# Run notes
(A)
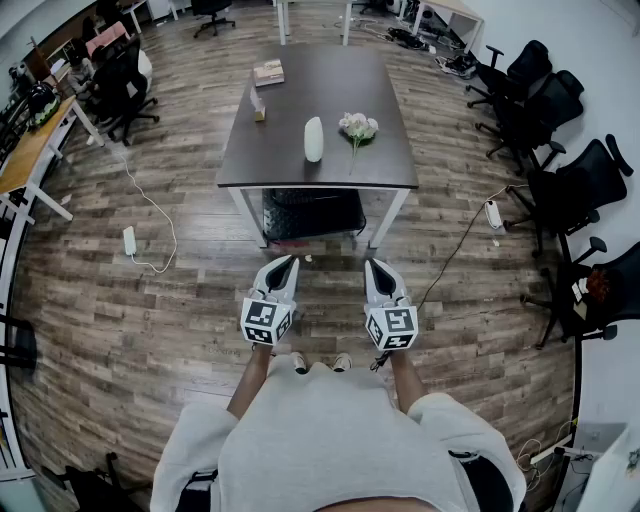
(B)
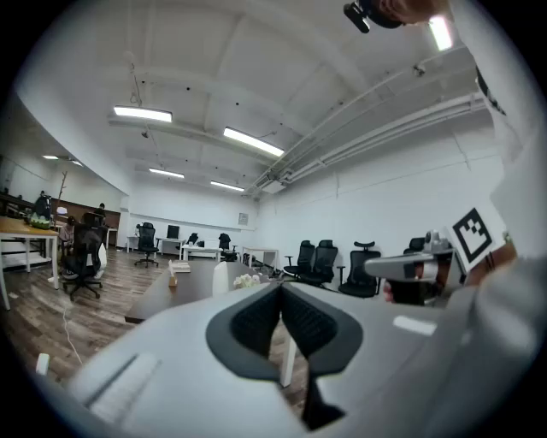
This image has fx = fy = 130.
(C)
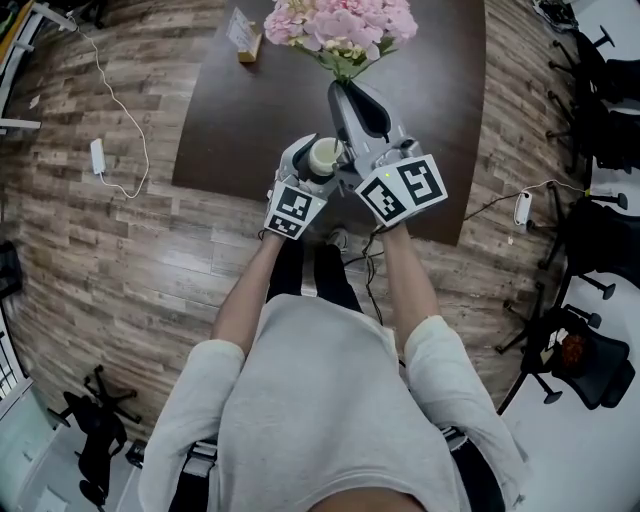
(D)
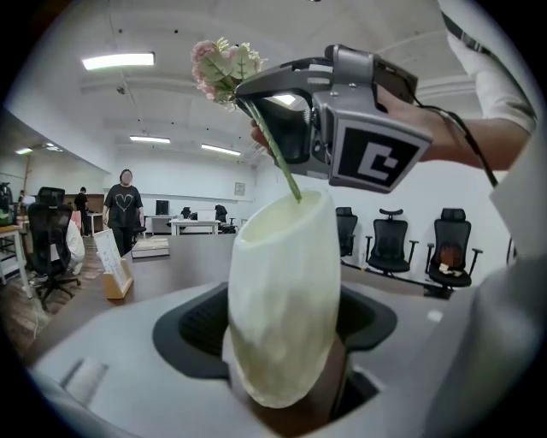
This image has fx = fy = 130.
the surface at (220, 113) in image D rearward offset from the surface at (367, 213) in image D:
0.62 m
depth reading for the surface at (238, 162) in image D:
4.96 m
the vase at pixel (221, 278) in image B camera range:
0.50 m
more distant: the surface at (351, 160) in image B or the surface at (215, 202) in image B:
The surface at (215, 202) in image B
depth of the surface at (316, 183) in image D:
2.86 m
